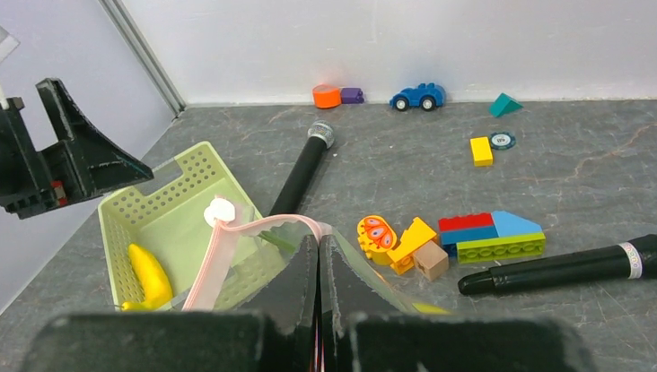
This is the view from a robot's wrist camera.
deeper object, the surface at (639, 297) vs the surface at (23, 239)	The surface at (23, 239).
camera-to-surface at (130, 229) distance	0.667 m.
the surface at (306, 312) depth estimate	0.078 m.
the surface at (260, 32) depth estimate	0.776 m.
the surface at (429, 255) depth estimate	0.458 m.
